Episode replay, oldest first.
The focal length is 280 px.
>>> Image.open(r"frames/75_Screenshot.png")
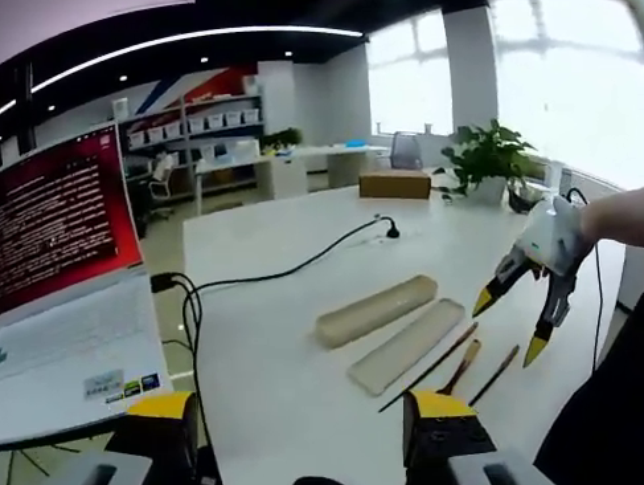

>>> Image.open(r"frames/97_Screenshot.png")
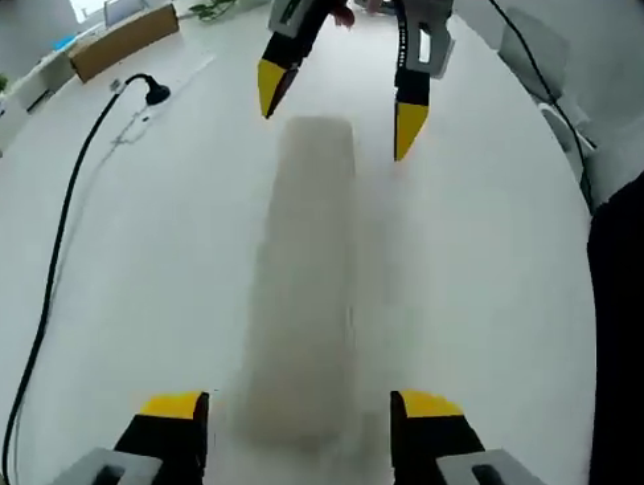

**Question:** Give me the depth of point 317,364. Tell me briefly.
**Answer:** Around 0.15 meters.

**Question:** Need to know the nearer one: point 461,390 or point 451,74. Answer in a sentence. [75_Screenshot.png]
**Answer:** I'd say point 461,390.

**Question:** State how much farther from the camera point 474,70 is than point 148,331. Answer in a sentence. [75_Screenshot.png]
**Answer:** My estimate is 1.96 meters.

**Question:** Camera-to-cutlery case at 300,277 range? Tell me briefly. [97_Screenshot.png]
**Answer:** Roughly 0.18 meters.

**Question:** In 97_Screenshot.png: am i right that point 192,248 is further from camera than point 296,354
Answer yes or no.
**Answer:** yes

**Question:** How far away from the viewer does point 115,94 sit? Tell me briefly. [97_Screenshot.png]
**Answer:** 0.23 meters, roughly.

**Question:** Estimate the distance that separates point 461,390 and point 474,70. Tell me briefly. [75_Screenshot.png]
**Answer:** Straight line: 3.11 meters.

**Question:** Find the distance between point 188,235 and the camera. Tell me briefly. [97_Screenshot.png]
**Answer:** Looks like 0.19 meters.

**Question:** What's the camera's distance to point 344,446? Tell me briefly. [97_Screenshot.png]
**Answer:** 0.13 meters.

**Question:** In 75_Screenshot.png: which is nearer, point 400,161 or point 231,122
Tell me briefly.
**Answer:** Point 400,161, by the look of it.

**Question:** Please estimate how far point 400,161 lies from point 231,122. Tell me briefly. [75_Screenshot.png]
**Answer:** 3.26 meters

